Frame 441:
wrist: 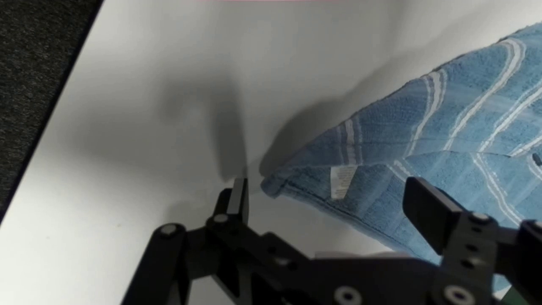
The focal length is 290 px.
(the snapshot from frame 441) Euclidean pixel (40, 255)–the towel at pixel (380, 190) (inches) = 8.3
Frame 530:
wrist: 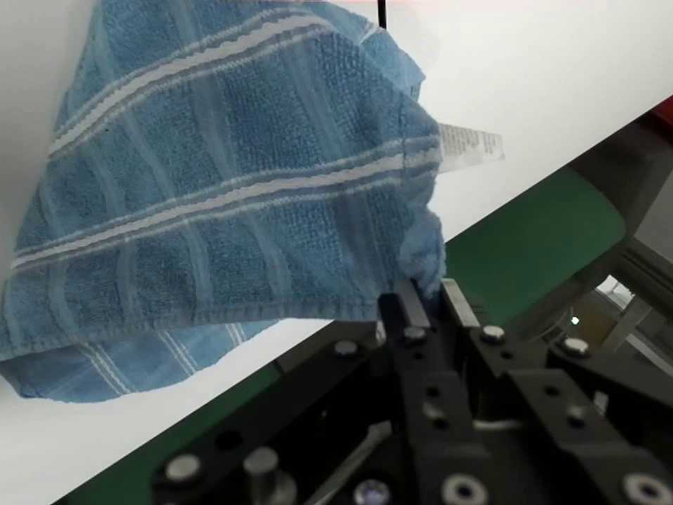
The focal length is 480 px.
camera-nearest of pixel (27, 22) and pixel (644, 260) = pixel (27, 22)
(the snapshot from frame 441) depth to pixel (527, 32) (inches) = 8.6
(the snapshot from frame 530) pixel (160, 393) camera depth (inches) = 20.4
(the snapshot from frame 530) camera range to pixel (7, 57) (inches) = 9.5
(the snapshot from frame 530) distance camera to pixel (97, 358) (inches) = 16.1
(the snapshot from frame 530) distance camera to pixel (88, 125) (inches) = 10.4
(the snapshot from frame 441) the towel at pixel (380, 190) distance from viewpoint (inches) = 8.8
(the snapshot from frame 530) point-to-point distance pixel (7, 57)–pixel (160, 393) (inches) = 14.7
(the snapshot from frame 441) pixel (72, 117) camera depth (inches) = 4.5
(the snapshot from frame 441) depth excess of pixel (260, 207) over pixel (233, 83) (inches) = 1.5
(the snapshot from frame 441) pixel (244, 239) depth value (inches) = 3.8
